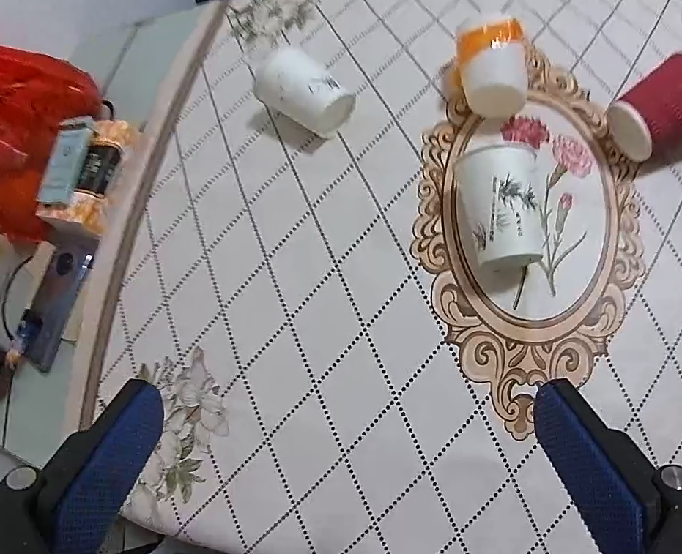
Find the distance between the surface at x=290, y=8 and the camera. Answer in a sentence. As far as I can tell, the surface at x=290, y=8 is 54.6 centimeters from the camera.
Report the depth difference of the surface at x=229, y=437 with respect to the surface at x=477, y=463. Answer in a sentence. Seen from the camera, the surface at x=229, y=437 lies further off than the surface at x=477, y=463 by about 5.4 centimeters.
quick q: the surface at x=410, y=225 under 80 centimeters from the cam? Yep
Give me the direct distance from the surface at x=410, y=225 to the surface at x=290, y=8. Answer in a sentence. The real-world distance between the surface at x=410, y=225 and the surface at x=290, y=8 is approximately 38.0 centimeters.
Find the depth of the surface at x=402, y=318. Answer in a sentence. In this image, the depth of the surface at x=402, y=318 is roughly 38.4 centimeters.
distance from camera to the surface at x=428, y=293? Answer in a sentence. The estimated depth of the surface at x=428, y=293 from the camera is 38.5 centimeters.
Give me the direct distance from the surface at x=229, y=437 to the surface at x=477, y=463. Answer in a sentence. A string stretched from the surface at x=229, y=437 to the surface at x=477, y=463 would measure 21.8 centimeters.
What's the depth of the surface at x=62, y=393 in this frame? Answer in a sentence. The surface at x=62, y=393 is at a depth of 44.6 centimeters.
